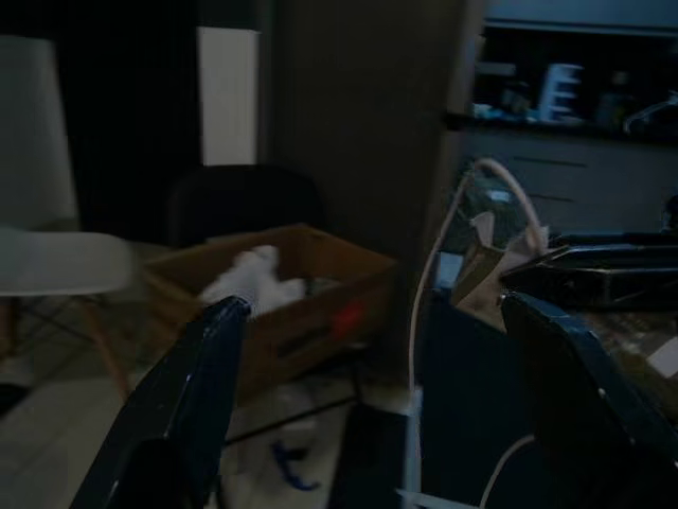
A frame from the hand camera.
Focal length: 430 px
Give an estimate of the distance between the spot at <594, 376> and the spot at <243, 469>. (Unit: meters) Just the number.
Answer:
1.075
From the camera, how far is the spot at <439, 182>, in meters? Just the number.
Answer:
1.081
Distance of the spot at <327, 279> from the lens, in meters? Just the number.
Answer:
1.059
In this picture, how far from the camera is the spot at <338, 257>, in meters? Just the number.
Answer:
1.023
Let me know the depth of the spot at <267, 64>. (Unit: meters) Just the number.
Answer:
1.046
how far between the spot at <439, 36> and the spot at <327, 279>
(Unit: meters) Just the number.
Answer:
0.614
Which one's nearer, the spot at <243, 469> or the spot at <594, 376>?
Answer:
spot at <594, 376>
